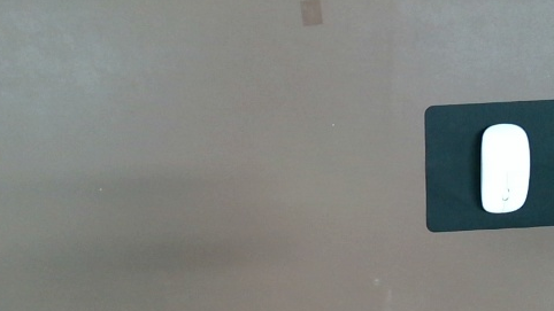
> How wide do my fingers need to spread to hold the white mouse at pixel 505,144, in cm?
Looks like 5.9 centimeters.
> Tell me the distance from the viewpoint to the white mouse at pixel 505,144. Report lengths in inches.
About 21.6 inches from the camera.
